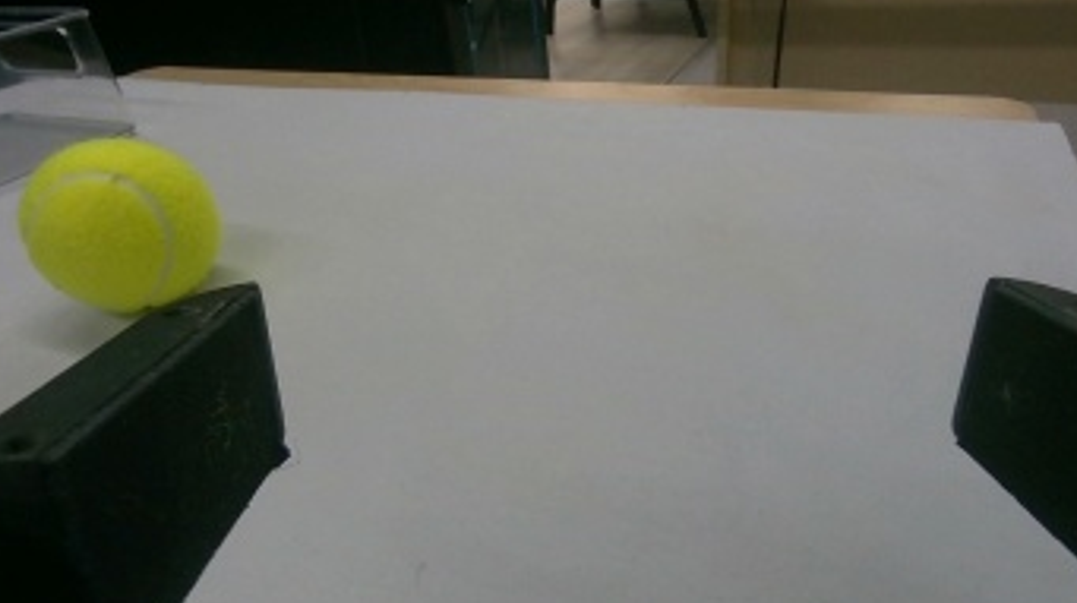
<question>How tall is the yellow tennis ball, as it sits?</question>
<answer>about 6.2cm</answer>
